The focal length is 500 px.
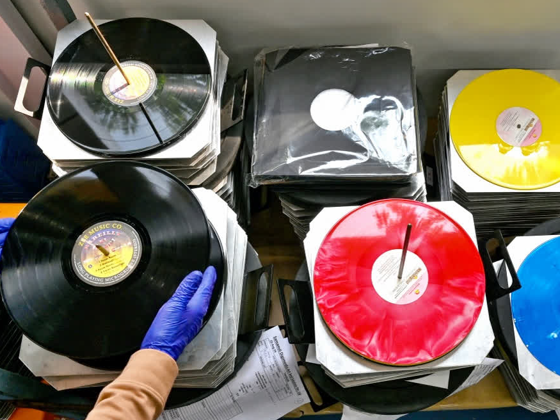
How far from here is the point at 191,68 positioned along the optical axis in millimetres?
1234

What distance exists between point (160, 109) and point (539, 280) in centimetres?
98

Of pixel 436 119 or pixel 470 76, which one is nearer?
pixel 470 76

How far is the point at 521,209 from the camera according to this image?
4.46 feet

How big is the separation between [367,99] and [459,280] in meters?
0.50

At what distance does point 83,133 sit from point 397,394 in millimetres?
953

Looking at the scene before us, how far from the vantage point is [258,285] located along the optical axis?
1237mm

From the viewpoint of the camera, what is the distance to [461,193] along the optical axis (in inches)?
52.0

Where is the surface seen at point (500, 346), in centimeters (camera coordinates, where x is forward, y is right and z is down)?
(121, 55, 34)

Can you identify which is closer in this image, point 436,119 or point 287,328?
point 287,328

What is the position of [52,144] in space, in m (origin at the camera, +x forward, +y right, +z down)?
(1.19, -0.52, -0.15)

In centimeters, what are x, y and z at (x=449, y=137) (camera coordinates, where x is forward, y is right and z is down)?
(135, 47, -20)

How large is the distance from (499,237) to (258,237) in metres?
0.82

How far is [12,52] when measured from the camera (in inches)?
56.9

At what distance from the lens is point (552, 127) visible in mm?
1322

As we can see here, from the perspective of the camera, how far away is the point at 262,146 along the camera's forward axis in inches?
48.8

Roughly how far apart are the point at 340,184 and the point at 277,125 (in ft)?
0.70

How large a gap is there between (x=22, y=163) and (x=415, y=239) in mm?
1297

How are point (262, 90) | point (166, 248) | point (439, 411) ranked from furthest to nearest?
1. point (439, 411)
2. point (262, 90)
3. point (166, 248)

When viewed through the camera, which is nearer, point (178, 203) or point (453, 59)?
point (178, 203)

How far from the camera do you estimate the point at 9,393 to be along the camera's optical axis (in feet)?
3.48

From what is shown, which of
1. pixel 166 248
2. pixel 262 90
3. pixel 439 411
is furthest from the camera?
pixel 439 411

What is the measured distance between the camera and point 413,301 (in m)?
1.01
